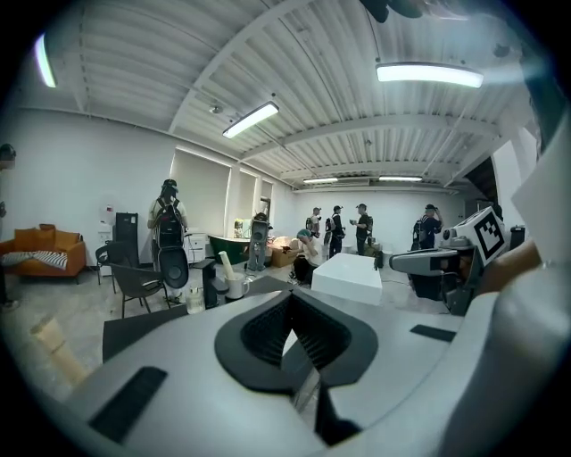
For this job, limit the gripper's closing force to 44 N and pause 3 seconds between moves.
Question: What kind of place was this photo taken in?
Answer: A large white-walled indoor room

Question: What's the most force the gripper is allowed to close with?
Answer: 44 N

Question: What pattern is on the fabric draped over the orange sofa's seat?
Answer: Stripes

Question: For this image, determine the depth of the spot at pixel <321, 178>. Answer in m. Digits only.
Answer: 4.06

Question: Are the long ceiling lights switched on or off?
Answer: Switched on

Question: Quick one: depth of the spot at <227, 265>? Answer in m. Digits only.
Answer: 0.57

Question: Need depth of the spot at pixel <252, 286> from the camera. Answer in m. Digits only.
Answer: 0.65

